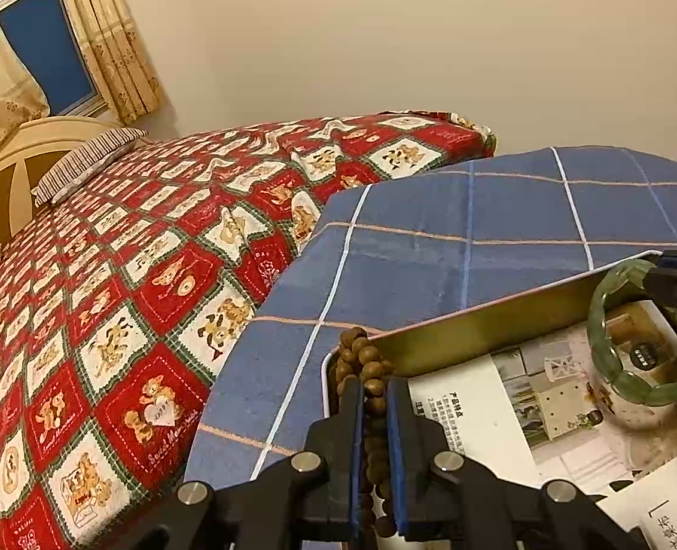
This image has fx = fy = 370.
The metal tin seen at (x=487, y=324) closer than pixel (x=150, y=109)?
Yes

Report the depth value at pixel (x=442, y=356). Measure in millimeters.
Depth: 186 millimeters.

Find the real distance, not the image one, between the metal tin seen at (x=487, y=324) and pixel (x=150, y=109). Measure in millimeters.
Roughly 2208 millimeters in a straight line.

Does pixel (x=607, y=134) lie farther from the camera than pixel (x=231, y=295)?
Yes

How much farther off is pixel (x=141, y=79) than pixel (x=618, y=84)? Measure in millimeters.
829 millimeters.

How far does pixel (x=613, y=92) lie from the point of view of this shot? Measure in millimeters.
Roughly 861 millimeters.

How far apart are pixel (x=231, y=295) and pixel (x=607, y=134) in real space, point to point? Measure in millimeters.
Roughly 1331 millimeters.

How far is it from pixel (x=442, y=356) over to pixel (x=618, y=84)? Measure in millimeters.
Best guess: 1270 millimeters.

